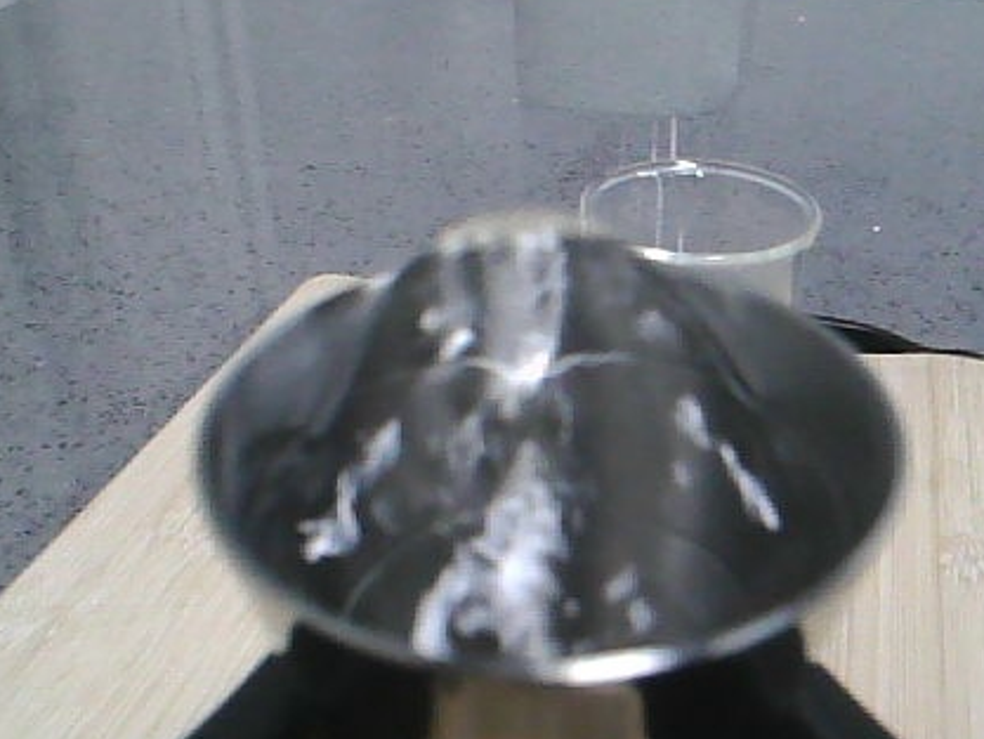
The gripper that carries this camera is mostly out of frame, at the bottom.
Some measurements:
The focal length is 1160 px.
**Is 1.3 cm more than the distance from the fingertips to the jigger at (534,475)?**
no

